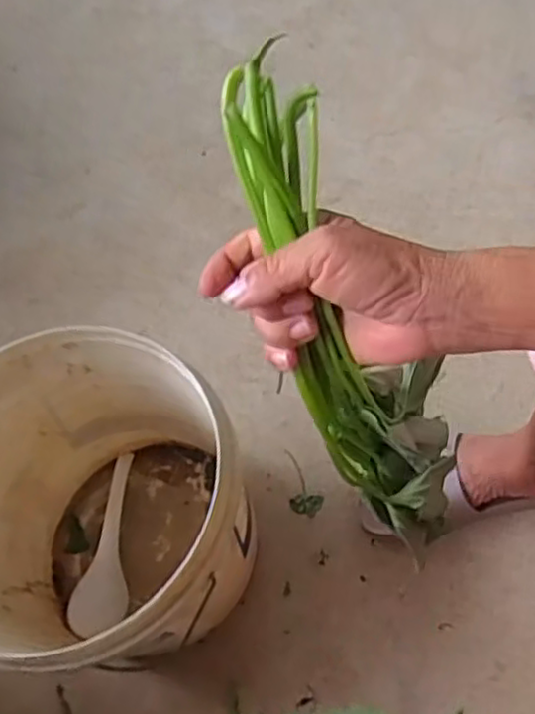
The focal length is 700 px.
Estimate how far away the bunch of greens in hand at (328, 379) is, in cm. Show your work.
Opposite edges: (227, 74), (443, 529)
Physical size: about 29.1 cm
Apparent size = sqrt((443 - 227)^2 + (529 - 74)^2) = 504 px
Distance from the camera = focal length * physical size / apparent size = 700 * 29.1 / 504 = 40.4 cm
